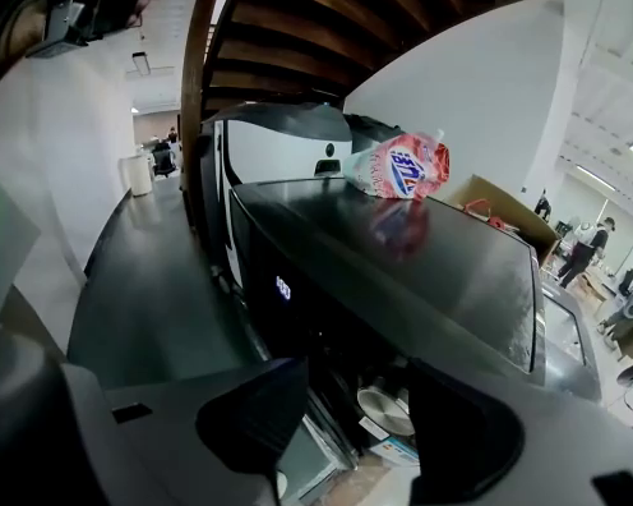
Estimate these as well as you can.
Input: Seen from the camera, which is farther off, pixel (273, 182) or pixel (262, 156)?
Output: Pixel (262, 156)
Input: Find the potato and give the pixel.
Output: There isn't a potato in this view.
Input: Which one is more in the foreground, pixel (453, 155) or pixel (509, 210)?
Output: Pixel (509, 210)
